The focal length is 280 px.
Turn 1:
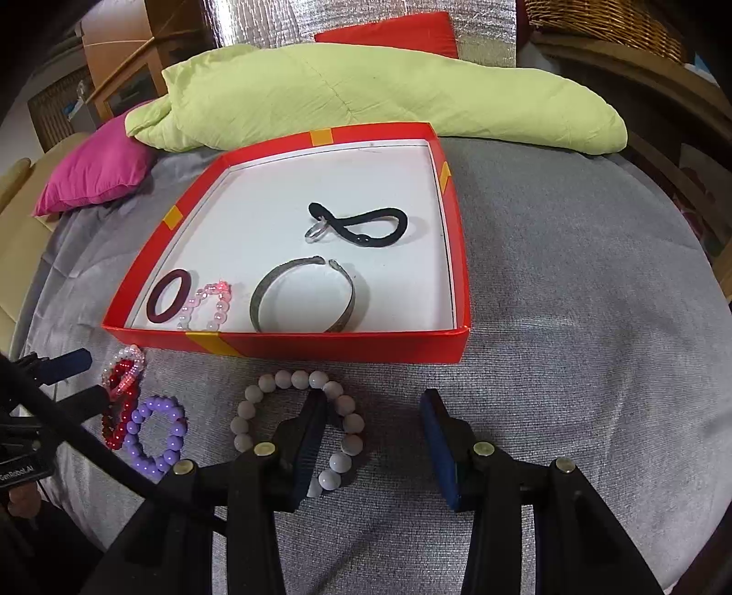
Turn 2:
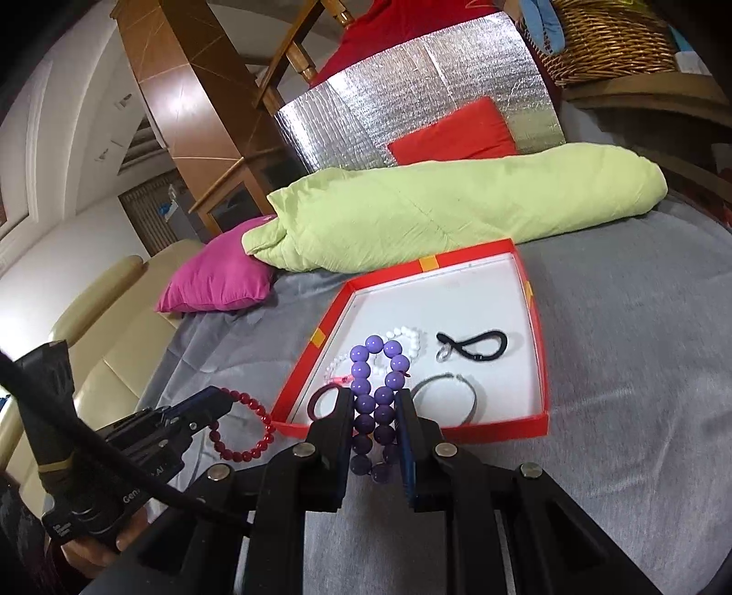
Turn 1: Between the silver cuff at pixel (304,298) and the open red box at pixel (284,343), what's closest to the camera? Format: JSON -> {"estimate": "open red box"}
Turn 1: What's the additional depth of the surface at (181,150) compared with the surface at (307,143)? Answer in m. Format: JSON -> {"estimate_m": 0.083}
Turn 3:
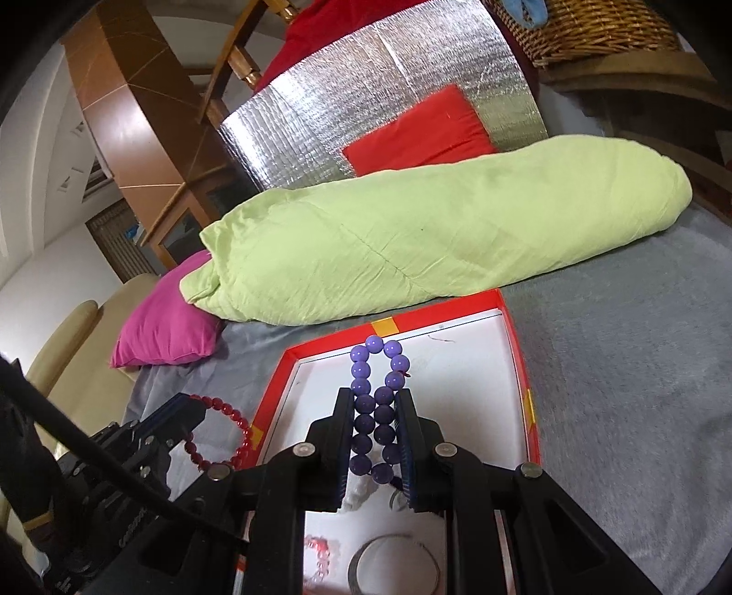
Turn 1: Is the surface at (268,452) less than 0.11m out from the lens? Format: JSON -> {"estimate": true}
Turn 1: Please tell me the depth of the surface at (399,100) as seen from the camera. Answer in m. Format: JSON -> {"estimate_m": 0.271}
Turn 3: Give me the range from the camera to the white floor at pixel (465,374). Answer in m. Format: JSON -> {"estimate_m": 0.225}
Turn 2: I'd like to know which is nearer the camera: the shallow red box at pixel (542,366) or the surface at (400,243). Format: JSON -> {"estimate": "shallow red box at pixel (542,366)"}
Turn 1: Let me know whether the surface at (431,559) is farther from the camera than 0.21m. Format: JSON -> {"estimate": false}
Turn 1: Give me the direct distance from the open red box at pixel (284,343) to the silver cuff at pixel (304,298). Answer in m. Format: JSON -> {"estimate_m": 0.042}
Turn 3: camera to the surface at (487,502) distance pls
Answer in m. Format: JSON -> {"estimate_m": 0.053}
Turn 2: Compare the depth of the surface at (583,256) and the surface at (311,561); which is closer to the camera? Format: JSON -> {"estimate": "surface at (311,561)"}
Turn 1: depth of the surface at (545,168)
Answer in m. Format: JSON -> {"estimate_m": 0.241}
